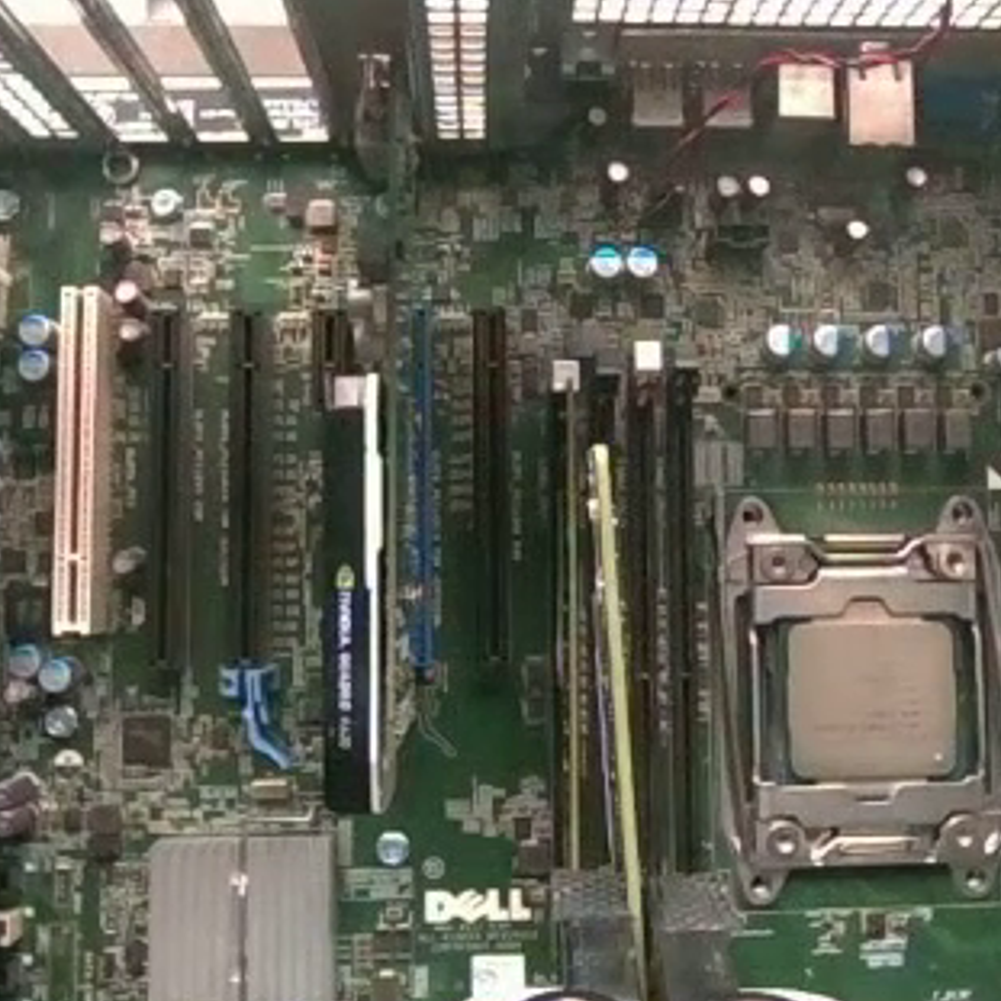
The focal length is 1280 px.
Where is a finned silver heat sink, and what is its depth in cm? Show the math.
Location: (243, 918)
Endpoints: (149, 923), (336, 923)
Span in the image = 336 − 149 = 187 px
True span ≈ 4.5 cm
Depth = focal length × true span ÷ span in the image = 1280 × 4.5 ÷ 187 = 30.8 cm
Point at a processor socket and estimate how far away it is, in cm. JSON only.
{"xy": [864, 700], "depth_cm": 32.3}
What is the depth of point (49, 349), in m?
0.32
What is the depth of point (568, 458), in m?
0.33
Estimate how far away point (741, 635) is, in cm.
32.9
